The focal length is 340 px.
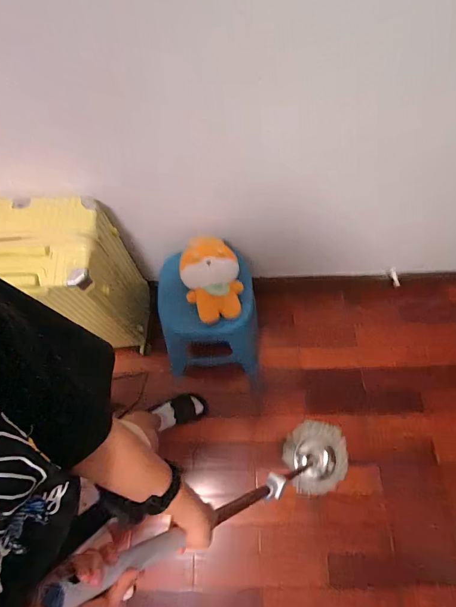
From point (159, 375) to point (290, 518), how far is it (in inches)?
28.79

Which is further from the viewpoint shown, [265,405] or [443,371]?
[443,371]

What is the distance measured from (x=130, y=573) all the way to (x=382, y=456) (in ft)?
3.913

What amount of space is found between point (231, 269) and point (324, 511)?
38.13 inches

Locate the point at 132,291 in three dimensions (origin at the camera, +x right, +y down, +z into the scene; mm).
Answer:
(-327, -40, 1171)

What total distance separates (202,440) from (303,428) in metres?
0.404

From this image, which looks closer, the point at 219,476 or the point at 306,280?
the point at 219,476

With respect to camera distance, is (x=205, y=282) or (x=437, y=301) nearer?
(x=205, y=282)

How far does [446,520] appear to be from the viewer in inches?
45.67

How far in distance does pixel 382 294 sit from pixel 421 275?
17.8cm

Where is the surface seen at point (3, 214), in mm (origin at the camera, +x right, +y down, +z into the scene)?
(-631, -250, 958)

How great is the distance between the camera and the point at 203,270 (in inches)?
38.03

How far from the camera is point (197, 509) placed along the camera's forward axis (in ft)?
1.602

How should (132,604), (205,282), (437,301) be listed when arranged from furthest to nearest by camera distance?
(437,301) → (132,604) → (205,282)

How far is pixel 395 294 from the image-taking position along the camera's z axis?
159.6cm

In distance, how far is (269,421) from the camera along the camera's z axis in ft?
4.500

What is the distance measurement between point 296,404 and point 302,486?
30.2 cm

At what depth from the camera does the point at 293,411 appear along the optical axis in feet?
4.506

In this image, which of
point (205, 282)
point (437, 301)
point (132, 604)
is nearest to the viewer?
point (205, 282)

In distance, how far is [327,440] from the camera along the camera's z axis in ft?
4.324

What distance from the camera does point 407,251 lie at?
146.2 centimetres

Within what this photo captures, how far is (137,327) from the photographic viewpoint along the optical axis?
127.1 cm

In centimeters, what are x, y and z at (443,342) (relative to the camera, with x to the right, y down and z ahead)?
(100.0, 17.9, 158.2)
